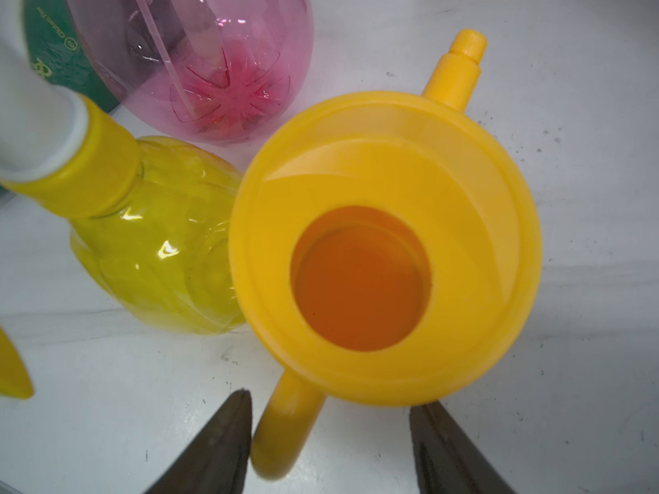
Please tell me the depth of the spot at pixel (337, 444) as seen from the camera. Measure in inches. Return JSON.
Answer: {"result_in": 6.8}
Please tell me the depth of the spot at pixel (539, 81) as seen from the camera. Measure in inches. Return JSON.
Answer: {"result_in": 9.4}
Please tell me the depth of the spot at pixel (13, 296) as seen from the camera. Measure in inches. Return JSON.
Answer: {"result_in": 8.3}
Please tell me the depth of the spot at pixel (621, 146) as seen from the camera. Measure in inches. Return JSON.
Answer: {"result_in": 8.5}
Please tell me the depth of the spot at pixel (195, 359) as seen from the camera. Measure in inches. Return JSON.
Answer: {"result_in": 7.5}
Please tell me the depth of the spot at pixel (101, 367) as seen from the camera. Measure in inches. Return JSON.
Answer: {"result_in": 7.6}
